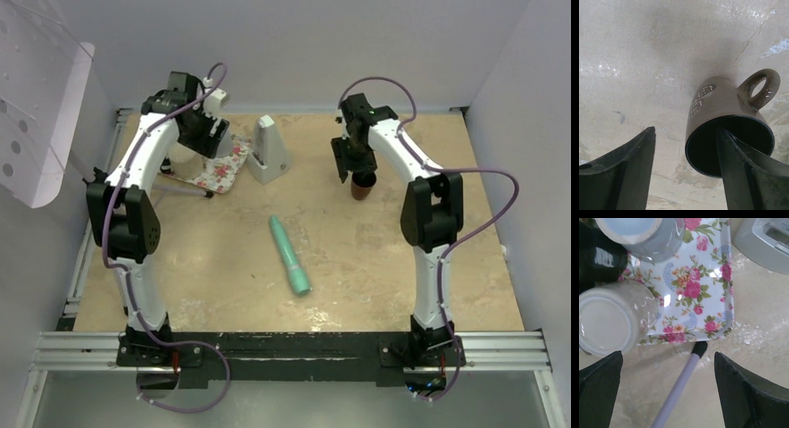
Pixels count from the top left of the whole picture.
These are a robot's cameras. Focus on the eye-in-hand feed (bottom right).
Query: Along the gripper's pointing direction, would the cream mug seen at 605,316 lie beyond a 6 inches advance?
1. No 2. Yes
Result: 1.
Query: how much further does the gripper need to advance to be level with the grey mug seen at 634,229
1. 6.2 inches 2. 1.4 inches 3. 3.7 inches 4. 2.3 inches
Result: 3.
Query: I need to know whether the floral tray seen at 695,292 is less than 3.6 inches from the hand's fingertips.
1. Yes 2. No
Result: 2.
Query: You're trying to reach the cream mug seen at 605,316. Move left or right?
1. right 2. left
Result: 2.
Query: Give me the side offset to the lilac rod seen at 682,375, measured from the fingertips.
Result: 0.5 inches right
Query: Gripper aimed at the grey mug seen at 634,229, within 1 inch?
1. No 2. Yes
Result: 1.
